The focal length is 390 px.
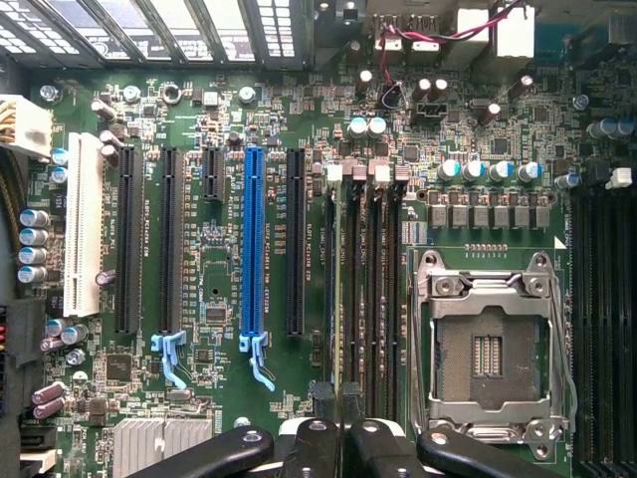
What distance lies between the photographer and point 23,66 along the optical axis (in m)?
0.195

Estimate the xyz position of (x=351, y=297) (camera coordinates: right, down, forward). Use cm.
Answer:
(1.7, 2.6, 19.4)

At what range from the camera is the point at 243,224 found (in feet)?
0.644

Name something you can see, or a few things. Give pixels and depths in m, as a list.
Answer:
- CPU socket (488, 350): 0.193 m
- motherboard (209, 398): 0.193 m

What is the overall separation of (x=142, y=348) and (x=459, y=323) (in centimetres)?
15.7

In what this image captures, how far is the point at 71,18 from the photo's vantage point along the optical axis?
160 mm

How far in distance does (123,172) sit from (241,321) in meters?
0.091

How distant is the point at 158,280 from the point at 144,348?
34 millimetres

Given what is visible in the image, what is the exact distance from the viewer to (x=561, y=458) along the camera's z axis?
0.194m

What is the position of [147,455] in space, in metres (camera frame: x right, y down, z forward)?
(-0.080, 0.100, 0.183)

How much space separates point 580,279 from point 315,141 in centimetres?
15.2

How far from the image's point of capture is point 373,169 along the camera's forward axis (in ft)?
0.608

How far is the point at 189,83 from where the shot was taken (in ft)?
0.652

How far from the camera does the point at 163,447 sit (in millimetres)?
184

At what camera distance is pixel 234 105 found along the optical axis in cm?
19.9
